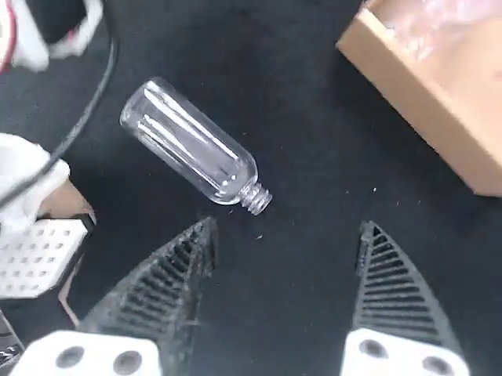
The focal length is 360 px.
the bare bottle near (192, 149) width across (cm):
4
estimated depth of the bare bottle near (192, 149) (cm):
25
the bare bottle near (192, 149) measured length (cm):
12
